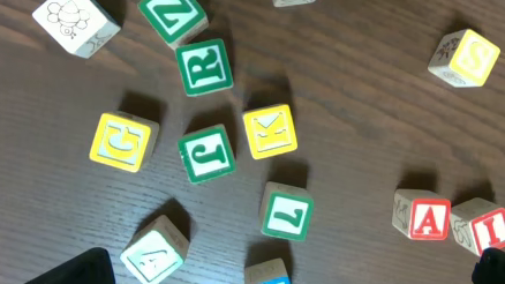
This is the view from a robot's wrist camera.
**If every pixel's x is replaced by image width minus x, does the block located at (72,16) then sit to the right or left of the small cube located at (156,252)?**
Right.

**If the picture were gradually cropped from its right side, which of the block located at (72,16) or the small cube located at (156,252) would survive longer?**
The block.

